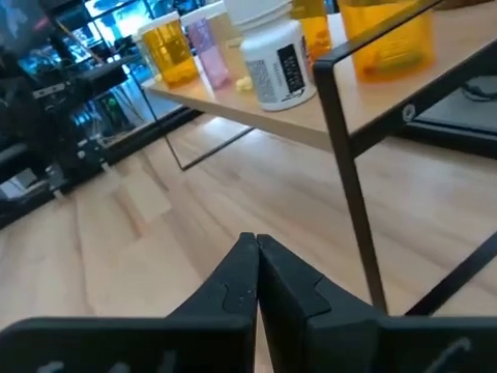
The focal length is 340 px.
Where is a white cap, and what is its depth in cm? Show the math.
Pixel: (246, 20)
Edges: (228, 15), (284, 15)
Size in the image = 284 - 228 = 56 px
Real size: about 3.0 cm
Depth = focal length * real size / size in the image = 340 * 3.0 / 56 = 18.2 cm
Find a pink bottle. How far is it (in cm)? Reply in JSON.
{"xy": [207, 46], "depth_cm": 27.2}
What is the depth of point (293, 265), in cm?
8.0
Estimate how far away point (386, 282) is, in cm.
25.0
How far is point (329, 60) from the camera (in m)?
0.131
